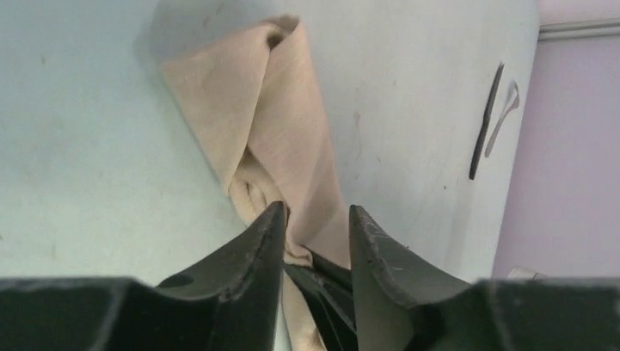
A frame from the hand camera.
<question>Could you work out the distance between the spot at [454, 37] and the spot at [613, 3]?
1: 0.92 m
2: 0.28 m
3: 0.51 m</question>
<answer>3</answer>
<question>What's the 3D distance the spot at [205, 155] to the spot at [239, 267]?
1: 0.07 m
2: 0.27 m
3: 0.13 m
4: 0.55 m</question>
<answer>3</answer>
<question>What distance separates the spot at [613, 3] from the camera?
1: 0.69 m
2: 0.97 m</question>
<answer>1</answer>
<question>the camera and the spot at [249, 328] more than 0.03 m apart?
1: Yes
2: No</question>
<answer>1</answer>
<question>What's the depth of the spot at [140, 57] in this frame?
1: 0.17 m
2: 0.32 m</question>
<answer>1</answer>
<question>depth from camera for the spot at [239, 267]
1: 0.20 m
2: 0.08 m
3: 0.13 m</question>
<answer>2</answer>
